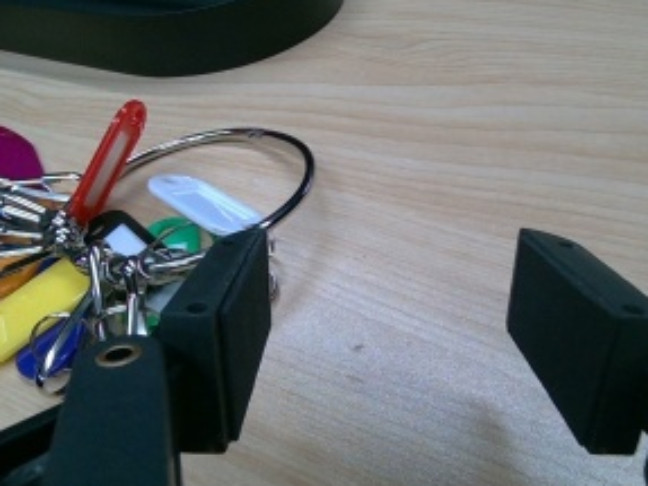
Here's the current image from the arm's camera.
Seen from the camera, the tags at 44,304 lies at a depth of 14.6 cm.
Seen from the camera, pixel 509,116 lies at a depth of 18.8 cm.
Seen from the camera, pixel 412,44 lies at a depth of 23.2 cm.
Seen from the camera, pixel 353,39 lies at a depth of 24.1 cm.
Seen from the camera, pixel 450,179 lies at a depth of 17.0 cm.
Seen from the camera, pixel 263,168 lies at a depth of 18.7 cm.
